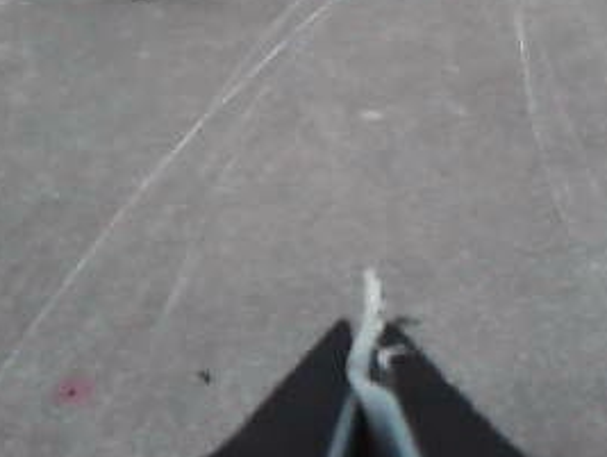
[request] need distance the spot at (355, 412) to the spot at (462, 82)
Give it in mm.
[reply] Around 304 millimeters.
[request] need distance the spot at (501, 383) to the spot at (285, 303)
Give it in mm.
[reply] Around 71 millimeters.
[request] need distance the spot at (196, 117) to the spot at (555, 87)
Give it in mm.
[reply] Around 140 millimeters.
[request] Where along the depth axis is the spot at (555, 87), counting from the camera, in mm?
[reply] Around 386 millimeters.
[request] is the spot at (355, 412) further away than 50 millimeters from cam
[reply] Yes.
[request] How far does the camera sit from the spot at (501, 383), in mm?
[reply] Around 276 millimeters.
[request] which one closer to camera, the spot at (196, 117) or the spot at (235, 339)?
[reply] The spot at (235, 339).
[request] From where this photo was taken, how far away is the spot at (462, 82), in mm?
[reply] Around 398 millimeters.
